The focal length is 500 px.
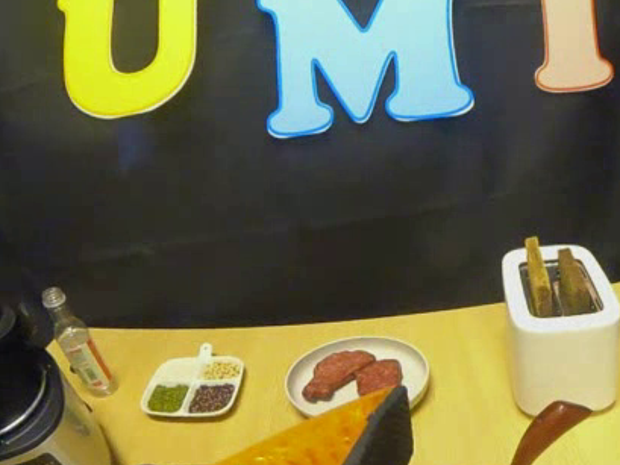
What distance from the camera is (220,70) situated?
0.807m

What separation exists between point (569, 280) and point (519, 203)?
1.263 ft

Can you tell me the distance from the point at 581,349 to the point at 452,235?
441 mm

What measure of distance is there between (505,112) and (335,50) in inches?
12.93

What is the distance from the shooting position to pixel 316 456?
4.36 inches

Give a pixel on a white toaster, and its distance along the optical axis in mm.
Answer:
(561, 349), 442 mm

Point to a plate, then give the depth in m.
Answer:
(294,383), 0.668 m

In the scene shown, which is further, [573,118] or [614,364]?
[573,118]

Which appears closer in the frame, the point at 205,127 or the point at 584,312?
the point at 584,312

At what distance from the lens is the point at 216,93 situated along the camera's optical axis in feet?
2.686

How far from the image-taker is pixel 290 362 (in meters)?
0.753

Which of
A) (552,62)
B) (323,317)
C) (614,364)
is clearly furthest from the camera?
(323,317)

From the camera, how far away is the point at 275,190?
2.820ft

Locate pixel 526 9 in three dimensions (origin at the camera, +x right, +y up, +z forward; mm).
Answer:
(357, 462, 731)

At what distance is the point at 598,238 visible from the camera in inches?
32.99

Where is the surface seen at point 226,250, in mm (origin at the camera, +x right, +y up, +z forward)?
(-159, -39, 902)

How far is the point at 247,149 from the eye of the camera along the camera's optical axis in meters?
0.844

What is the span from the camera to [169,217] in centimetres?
89.3

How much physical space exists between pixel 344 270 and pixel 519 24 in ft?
1.959
